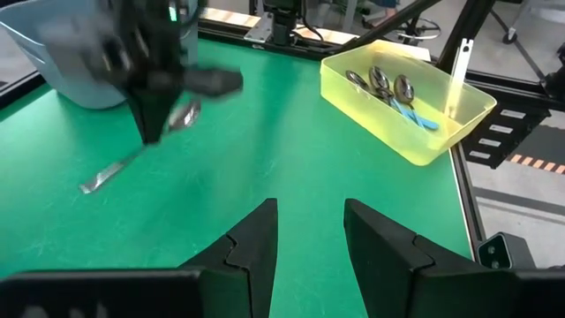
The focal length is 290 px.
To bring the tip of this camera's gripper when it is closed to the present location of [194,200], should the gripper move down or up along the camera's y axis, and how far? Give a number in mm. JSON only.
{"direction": "down", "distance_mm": 30}

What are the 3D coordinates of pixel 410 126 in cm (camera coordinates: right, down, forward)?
(18.3, -5.1, 41.5)

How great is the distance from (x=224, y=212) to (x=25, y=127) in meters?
0.343

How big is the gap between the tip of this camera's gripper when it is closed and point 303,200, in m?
0.273

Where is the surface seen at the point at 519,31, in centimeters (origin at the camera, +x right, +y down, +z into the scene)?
(252.9, -140.8, 305.5)

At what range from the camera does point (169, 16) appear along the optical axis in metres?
0.241

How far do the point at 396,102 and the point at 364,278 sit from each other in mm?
515

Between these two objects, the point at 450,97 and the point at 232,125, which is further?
the point at 450,97

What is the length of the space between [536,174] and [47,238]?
219.6 cm

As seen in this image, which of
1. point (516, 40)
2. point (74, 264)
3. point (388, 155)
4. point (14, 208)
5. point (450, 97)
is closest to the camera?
point (74, 264)

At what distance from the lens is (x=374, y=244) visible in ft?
0.255

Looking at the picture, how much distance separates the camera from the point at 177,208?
35.4 cm

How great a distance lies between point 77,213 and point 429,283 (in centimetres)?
39.8

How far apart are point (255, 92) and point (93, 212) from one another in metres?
0.326

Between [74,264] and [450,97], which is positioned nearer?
[74,264]

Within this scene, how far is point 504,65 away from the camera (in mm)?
2524

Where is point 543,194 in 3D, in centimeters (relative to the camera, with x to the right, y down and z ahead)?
(141.9, 18.2, 155.5)

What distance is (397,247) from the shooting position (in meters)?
0.067

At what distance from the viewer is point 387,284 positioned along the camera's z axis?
72mm

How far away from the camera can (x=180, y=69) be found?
0.251 m

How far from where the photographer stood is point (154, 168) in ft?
1.293

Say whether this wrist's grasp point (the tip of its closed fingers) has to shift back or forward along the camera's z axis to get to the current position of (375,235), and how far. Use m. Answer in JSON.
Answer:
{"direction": "back", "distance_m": 0.033}

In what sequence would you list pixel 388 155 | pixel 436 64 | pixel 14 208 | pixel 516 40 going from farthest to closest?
pixel 516 40
pixel 436 64
pixel 388 155
pixel 14 208

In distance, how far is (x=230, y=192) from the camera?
379 millimetres

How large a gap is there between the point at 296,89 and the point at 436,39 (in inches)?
101.74

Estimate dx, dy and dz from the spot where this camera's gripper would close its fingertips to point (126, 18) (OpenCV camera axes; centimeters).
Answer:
(-12.5, -12.2, 9.5)
